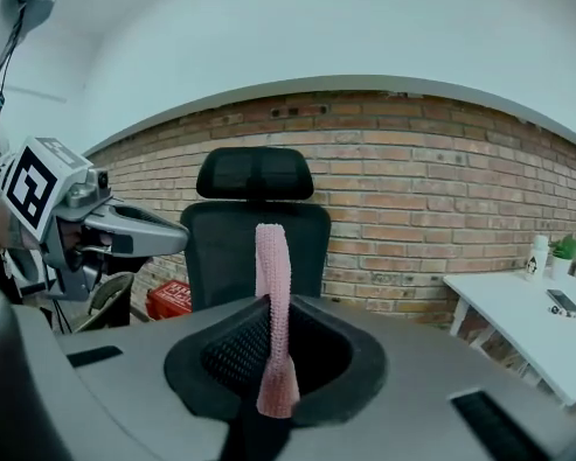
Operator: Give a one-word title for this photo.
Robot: Workspace
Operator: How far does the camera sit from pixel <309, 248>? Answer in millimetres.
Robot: 648
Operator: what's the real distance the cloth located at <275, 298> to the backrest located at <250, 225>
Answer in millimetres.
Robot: 544
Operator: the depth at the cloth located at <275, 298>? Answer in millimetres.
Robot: 103
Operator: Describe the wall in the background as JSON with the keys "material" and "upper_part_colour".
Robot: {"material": "brick", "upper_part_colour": "white"}
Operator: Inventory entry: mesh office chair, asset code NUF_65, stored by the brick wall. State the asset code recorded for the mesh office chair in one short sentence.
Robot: The asset code is NUF_65.
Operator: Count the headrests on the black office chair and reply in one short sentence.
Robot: The chair has one headrest.
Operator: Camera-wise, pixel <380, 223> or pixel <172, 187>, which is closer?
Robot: pixel <380, 223>
